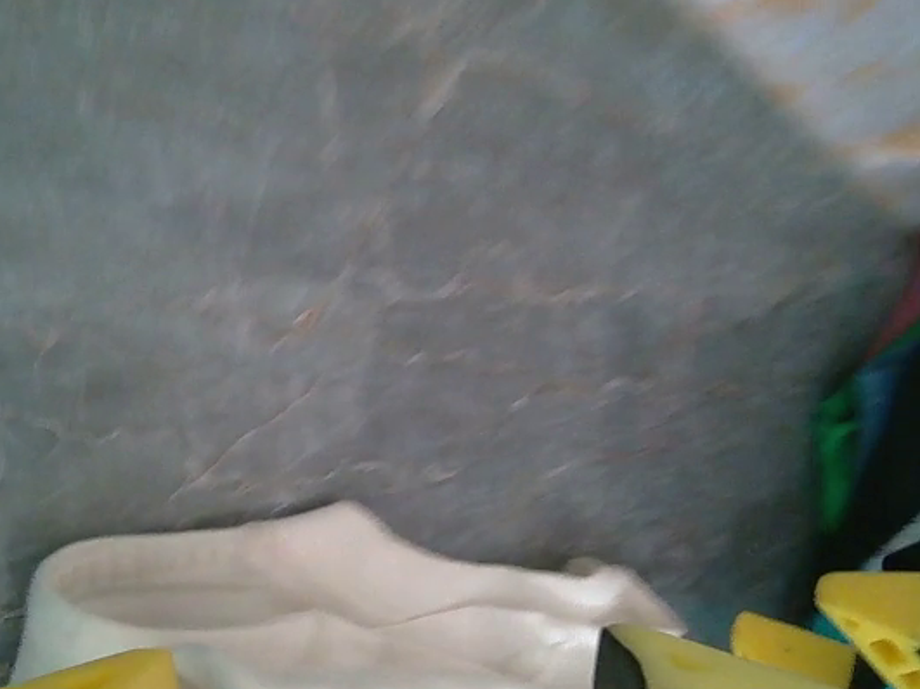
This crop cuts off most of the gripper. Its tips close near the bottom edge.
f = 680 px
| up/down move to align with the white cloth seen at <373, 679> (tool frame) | Down by 7 centimetres. |
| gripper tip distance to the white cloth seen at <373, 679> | 9 centimetres. |
